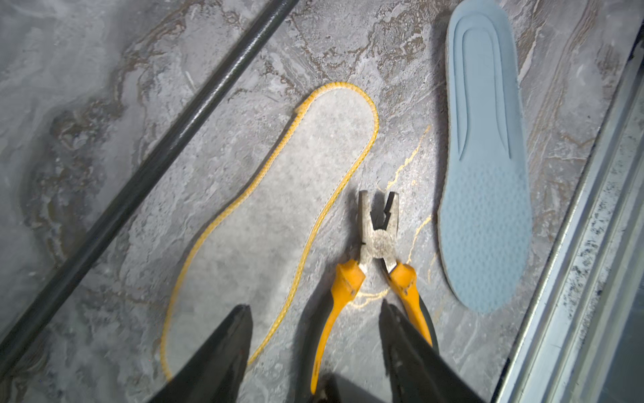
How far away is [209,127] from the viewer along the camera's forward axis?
169 millimetres

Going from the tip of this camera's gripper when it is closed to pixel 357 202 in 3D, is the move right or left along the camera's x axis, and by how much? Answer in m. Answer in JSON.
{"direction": "right", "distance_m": 0.033}

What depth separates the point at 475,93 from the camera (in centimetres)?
19.2

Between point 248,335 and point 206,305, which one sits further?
point 206,305

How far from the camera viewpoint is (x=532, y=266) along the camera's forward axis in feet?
0.662

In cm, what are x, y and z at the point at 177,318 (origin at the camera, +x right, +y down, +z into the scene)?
(-10.1, 8.7, 16.3)

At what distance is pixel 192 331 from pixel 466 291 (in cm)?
21.9

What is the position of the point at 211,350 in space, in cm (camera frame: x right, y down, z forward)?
(-3.2, 4.5, 6.8)

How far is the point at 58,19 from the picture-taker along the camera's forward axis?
0.519 feet

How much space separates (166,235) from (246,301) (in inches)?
2.89

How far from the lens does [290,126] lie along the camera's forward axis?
0.172m

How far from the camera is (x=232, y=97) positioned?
172 millimetres

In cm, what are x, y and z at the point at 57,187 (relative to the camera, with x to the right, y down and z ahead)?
(-18.0, -0.2, 15.6)

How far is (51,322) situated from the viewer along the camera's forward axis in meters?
0.153

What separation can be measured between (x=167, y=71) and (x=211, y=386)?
188mm

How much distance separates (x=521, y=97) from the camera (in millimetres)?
204

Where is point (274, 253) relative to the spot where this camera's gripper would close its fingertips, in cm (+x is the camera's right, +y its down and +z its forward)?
(-3.3, -0.6, 7.7)

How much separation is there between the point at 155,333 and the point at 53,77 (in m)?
0.184

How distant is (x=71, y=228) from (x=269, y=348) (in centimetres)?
16.1

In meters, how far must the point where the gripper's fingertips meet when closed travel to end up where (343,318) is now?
0.096

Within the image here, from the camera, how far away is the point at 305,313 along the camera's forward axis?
175 millimetres

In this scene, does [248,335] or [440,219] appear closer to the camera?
[248,335]

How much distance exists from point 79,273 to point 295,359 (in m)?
0.157

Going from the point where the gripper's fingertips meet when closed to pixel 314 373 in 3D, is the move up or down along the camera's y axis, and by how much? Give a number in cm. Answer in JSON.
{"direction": "down", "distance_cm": 6.9}

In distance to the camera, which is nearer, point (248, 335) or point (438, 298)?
point (248, 335)
